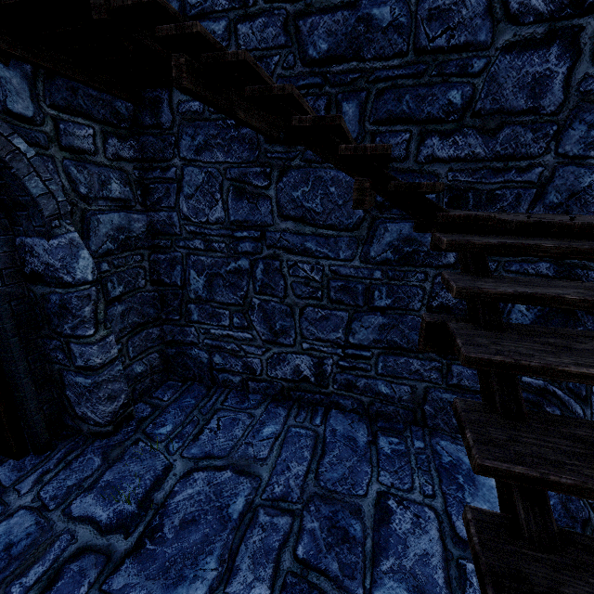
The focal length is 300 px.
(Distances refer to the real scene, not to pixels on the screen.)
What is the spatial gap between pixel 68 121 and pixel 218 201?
1.88 m

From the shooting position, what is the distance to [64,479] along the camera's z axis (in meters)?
3.62

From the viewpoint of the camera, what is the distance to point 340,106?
3607 millimetres

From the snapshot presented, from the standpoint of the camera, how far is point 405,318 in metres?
4.17

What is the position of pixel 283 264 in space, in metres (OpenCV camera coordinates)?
(-0.20, -0.49, 4.41)

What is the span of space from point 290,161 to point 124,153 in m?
2.38

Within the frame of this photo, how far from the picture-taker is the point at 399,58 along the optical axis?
131 inches

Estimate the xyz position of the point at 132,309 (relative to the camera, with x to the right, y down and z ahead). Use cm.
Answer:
(-259, 20, 467)

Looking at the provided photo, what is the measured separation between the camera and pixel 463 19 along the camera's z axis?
308 cm

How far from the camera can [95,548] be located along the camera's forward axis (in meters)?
2.92

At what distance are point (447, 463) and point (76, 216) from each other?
5.74 metres

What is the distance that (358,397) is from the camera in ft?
15.6

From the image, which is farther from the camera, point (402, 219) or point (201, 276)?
point (201, 276)

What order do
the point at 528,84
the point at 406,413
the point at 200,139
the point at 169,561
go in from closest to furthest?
the point at 169,561 < the point at 528,84 < the point at 200,139 < the point at 406,413

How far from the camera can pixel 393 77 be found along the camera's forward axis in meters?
3.38

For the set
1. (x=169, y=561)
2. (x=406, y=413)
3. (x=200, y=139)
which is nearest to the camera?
(x=169, y=561)

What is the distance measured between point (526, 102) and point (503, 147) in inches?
17.4

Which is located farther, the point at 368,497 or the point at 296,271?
the point at 296,271

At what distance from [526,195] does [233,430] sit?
4878mm

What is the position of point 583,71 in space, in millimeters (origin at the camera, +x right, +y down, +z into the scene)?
(2853, -2242, 2959)

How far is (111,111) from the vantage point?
156 inches

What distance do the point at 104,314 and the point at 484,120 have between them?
5128 mm
